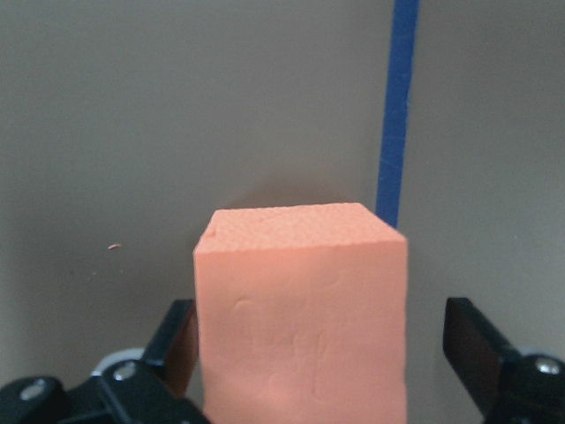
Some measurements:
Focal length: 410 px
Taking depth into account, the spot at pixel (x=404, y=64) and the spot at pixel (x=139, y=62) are 4.0 in apart.
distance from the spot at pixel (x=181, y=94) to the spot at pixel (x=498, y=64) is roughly 4.9 in
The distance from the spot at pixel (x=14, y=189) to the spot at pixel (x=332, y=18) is 5.5 in.
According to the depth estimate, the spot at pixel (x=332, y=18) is 6.1 in from the camera.
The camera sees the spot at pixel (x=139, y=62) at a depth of 6.1 in.
